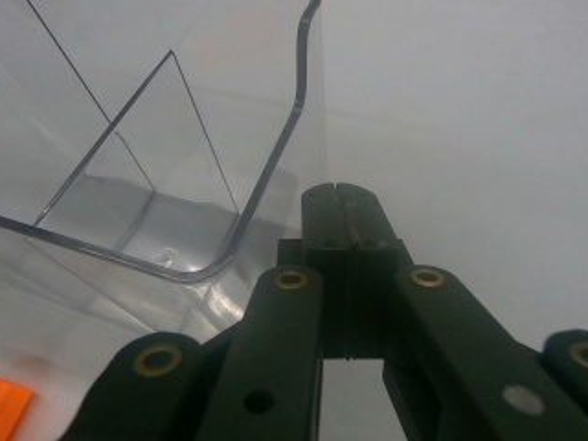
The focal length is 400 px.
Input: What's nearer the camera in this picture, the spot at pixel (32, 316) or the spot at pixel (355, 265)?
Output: spot at pixel (355, 265)
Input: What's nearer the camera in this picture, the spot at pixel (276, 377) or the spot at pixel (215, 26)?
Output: spot at pixel (276, 377)
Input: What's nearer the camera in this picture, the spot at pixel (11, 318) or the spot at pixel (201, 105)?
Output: spot at pixel (11, 318)
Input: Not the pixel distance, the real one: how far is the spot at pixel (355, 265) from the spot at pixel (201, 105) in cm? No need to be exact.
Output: 16
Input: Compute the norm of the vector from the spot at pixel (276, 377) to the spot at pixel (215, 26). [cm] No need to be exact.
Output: 25
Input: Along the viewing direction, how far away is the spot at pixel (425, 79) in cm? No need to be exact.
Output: 21
